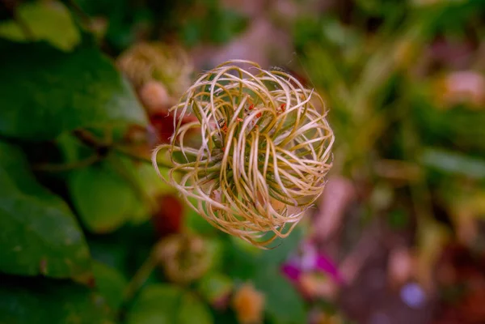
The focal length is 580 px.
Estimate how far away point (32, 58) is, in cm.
17.0
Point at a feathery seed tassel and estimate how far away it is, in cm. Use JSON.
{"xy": [249, 151], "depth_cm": 14.7}
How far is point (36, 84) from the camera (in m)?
0.167
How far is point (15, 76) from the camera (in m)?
0.168
